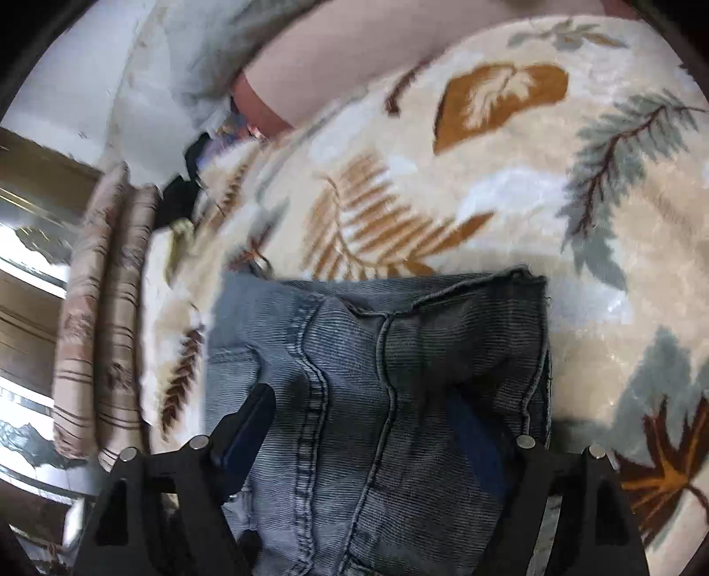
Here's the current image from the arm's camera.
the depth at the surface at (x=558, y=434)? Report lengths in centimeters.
Around 8.6 centimeters.
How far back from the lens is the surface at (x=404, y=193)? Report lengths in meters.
Estimated at 0.182 meters.
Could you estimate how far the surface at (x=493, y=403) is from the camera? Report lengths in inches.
It's 3.6 inches away.
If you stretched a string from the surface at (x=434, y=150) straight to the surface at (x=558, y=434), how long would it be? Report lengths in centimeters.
roughly 19.9 centimeters
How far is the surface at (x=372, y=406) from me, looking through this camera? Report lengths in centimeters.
I'd estimate 12.2 centimeters.
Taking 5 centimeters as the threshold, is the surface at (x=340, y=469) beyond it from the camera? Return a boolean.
true
